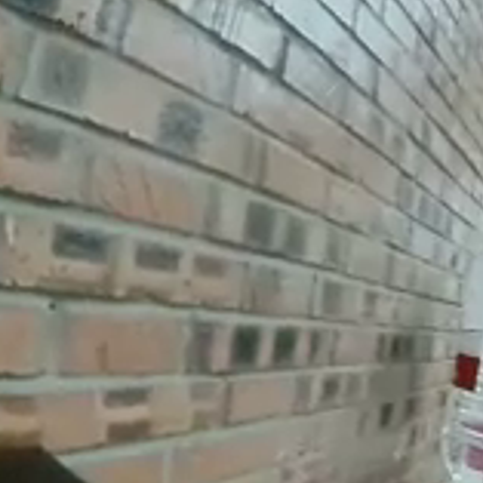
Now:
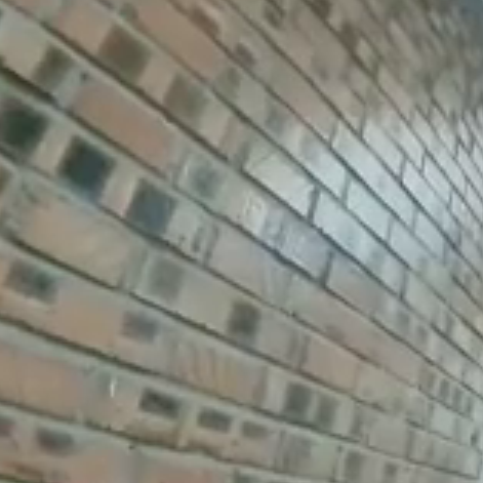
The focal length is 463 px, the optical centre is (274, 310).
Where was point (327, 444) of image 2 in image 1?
[300, 274]
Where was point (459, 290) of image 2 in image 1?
[435, 94]
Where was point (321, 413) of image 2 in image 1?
[290, 238]
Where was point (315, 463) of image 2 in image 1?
[288, 297]
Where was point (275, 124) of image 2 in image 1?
out of view
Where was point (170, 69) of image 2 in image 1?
out of view
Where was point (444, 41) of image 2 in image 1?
out of view
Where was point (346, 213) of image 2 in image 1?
out of view
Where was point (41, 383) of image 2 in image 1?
out of view
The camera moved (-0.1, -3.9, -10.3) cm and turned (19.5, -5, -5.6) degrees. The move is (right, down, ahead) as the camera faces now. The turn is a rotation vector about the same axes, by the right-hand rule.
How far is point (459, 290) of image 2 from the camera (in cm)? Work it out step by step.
Same point in image 1: (435, 94)
Lens distortion: too large to triangulate
Depth by eye ≈ 91.0 cm
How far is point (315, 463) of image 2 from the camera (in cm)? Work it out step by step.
Same point in image 1: (288, 297)
Lens distortion: small
With the camera's turn undone = (288, 297) rotated by (-19.5, 5, 5.6) degrees = (324, 463)
Shift in x = 324 - 315 = 9 px, too small to triangulate
Depth by eye ≈ 59.6 cm
